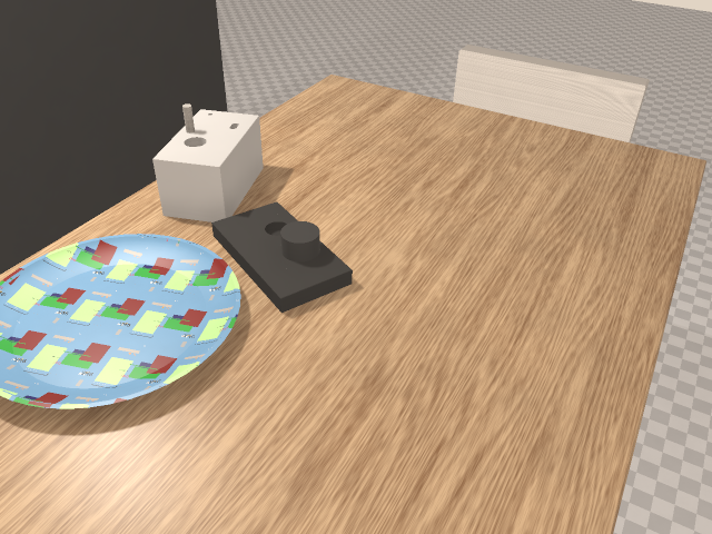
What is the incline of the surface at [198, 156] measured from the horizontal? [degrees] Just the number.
0

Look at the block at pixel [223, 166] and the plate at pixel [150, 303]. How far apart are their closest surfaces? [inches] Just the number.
2.5

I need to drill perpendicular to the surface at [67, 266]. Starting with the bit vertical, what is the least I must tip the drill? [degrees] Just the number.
23

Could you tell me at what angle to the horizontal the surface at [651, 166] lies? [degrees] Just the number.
0

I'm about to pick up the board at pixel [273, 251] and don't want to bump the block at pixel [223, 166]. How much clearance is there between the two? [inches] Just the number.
0.6

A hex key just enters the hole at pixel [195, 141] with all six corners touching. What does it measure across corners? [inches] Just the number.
1.1

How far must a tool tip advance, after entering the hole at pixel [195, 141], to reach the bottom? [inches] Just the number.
0.5

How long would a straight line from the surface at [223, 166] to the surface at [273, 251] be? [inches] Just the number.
4.9

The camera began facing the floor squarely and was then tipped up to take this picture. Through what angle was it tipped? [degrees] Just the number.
53

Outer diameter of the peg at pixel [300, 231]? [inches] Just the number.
1.7

